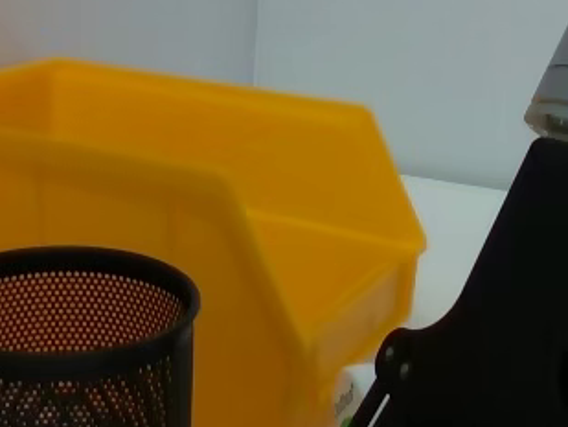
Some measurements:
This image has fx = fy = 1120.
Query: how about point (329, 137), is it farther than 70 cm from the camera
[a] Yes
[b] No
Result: b
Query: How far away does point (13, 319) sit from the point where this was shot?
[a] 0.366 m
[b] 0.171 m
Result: a
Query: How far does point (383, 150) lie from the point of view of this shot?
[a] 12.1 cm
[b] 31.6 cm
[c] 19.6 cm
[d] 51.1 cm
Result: d
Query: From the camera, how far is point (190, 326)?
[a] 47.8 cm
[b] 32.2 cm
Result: b
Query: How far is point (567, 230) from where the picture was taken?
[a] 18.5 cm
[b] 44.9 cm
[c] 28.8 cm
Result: c
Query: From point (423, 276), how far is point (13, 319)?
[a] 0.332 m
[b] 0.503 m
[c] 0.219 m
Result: a
